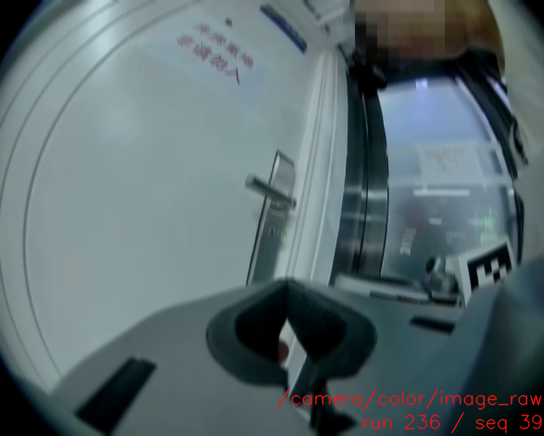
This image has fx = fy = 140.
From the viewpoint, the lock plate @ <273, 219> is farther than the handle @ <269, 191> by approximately eight centimetres.
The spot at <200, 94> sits twenty centimetres from the camera.
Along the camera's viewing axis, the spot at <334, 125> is forty-four centimetres out.
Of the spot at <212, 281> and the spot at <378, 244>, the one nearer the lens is the spot at <212, 281>.
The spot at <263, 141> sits thirty-one centimetres from the camera.
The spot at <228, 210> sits twenty-seven centimetres from the camera.
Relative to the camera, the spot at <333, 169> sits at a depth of forty-nine centimetres.
